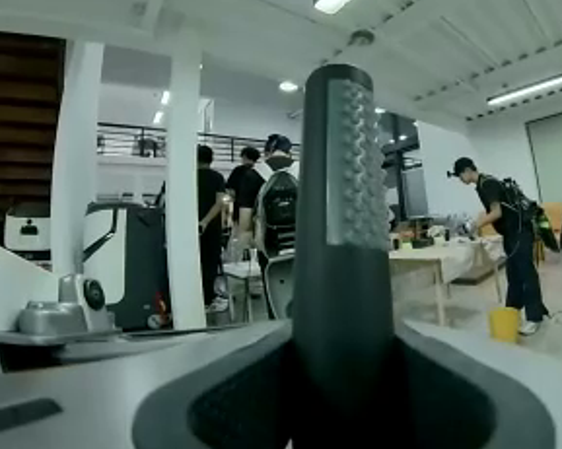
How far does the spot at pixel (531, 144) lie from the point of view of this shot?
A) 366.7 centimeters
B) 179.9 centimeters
A
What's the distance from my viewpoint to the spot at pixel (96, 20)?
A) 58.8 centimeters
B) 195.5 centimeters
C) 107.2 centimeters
B
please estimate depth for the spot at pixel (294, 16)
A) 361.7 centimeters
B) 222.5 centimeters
B
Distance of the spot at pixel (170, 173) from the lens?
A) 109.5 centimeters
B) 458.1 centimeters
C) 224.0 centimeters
C
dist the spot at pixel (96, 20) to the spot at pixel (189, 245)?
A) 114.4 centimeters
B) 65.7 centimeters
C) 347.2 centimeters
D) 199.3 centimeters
D
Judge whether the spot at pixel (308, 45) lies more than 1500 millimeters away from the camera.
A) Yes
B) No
A
